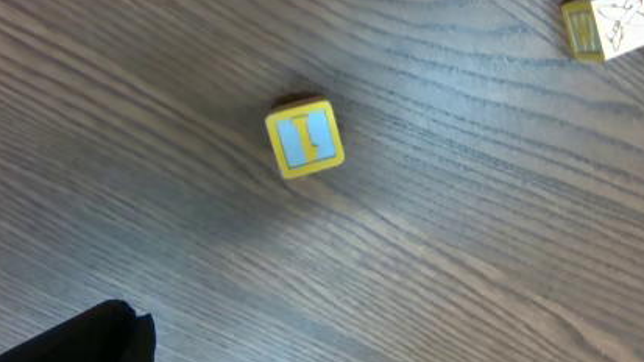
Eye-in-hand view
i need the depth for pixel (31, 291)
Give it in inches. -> 10.8 in
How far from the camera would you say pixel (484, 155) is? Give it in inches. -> 10.4 in
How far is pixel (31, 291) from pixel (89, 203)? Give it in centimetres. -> 5.5 cm
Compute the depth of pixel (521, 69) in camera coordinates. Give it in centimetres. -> 25.3 cm
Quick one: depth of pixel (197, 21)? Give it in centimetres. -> 24.5 cm
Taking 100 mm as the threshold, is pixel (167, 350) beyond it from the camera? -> yes
